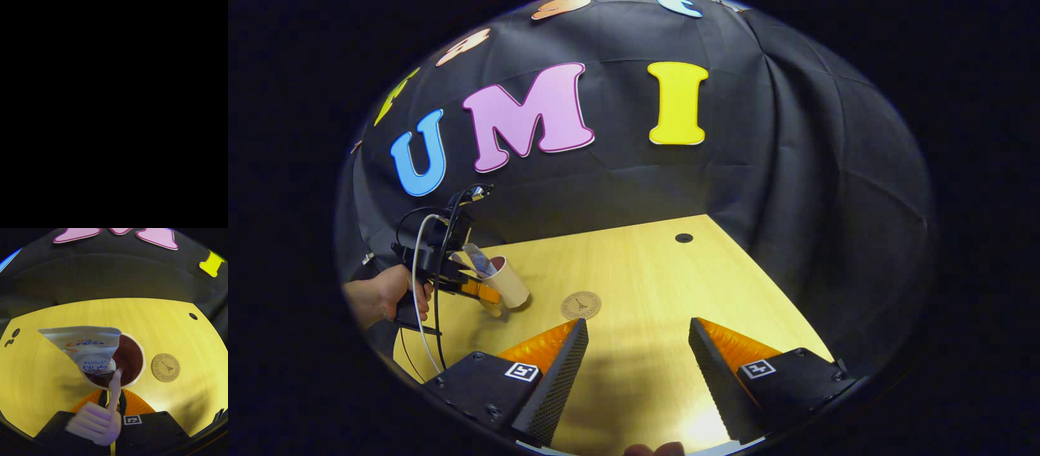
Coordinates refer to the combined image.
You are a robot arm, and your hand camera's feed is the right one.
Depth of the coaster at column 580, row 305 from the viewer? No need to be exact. About 0.38 metres
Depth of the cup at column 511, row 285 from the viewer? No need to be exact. About 0.33 metres
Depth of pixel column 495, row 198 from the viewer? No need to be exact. About 0.53 metres
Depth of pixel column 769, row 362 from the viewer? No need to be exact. About 0.06 metres
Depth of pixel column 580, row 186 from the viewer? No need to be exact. About 0.57 metres
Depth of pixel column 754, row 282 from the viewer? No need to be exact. About 0.37 metres
